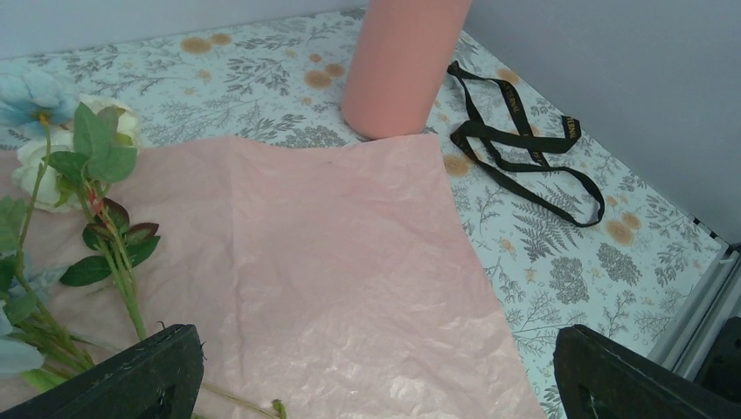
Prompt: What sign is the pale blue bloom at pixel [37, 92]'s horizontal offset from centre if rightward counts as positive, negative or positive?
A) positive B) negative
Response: B

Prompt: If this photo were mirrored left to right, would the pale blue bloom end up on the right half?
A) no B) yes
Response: B

